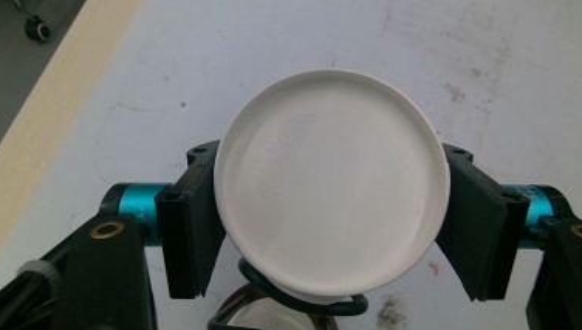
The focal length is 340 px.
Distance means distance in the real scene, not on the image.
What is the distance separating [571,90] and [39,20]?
1.315 meters

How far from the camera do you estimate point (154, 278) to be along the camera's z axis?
28.2cm

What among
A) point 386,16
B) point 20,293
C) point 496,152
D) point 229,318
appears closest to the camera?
point 20,293

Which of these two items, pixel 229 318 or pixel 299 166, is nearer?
pixel 299 166

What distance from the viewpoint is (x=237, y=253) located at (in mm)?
293

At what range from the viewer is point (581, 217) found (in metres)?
0.287

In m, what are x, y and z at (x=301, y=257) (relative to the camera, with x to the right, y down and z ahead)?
(0.002, 0.022, 0.079)

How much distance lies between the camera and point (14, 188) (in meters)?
0.322

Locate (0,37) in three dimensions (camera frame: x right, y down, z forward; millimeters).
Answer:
(-912, -399, 1058)

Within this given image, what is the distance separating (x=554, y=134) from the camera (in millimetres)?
302

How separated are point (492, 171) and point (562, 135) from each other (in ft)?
0.247

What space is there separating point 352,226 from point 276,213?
0.060 ft

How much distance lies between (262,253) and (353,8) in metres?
0.318

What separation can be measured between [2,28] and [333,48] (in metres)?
1.246

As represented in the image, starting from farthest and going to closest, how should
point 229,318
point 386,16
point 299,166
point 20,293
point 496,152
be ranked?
1. point 386,16
2. point 496,152
3. point 229,318
4. point 299,166
5. point 20,293

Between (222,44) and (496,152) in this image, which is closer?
(496,152)

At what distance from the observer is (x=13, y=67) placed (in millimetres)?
1041

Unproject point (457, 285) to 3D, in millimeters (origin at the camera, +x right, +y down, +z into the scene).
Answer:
(140, 102, 280)

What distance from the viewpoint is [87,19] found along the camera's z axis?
364mm

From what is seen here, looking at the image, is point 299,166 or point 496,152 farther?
point 496,152

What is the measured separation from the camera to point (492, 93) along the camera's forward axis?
1.023 feet

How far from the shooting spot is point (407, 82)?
31.7 cm

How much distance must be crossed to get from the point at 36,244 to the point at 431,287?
13.59 inches
